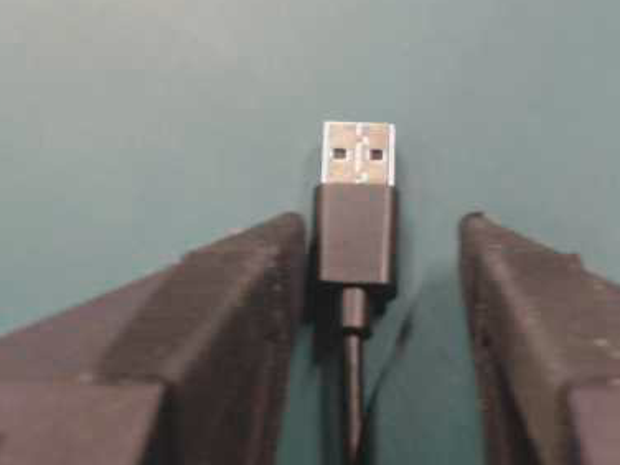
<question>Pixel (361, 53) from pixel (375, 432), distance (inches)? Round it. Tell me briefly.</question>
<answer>approx 2 inches</answer>
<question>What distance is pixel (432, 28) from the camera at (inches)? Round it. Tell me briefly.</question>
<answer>7 inches from the camera.</answer>
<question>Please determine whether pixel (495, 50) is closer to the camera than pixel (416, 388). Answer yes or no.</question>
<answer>No.</answer>
